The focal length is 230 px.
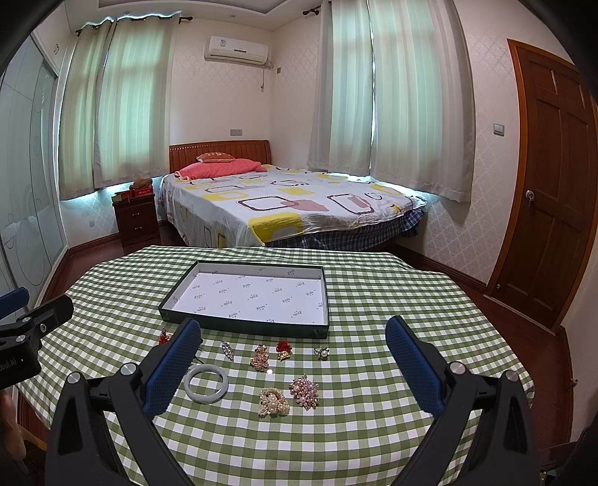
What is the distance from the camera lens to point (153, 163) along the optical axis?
2017 mm

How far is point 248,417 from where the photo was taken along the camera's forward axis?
0.248m

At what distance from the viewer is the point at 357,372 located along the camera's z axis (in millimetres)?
320

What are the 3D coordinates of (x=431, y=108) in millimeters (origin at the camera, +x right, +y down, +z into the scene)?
(1019, -1083, 1165)

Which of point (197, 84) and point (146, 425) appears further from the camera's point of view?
point (197, 84)

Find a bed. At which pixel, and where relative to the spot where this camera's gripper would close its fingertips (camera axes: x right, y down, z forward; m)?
(284,209), offset (-0.027, -0.227, 0.782)

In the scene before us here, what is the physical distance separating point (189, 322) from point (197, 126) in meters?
2.906

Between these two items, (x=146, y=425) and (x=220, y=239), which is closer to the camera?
(x=146, y=425)

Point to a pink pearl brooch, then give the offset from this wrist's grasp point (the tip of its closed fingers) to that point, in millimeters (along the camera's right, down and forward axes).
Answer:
[305,391], offset (19, 152, 152)

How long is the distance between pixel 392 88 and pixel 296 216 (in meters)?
1.527

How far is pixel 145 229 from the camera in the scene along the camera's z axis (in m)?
2.001

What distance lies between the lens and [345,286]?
54.5 cm

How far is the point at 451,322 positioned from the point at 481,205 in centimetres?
135.2

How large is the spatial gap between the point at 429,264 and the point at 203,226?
1.681 m

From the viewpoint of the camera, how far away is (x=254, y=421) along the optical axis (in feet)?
0.792

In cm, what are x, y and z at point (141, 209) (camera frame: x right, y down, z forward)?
(-148.7, -47.1, 189.4)

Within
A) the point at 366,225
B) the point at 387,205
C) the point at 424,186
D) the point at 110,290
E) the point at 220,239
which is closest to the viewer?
the point at 110,290

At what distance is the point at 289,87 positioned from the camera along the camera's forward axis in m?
2.300

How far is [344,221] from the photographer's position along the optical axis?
40.32 inches
